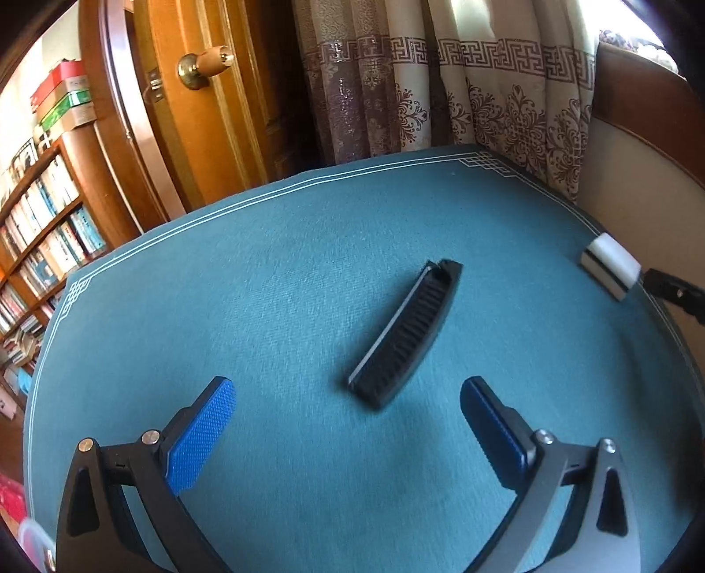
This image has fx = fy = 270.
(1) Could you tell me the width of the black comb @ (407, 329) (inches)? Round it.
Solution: Approximately 1 in.
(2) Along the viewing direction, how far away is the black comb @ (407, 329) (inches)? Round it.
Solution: Around 6 in.
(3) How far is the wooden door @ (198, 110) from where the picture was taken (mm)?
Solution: It's about 308 mm away.
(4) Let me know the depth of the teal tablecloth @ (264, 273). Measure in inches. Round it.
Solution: Its depth is about 8 in.
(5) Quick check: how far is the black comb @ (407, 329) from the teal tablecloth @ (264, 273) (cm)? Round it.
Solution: It comes to 13 cm.
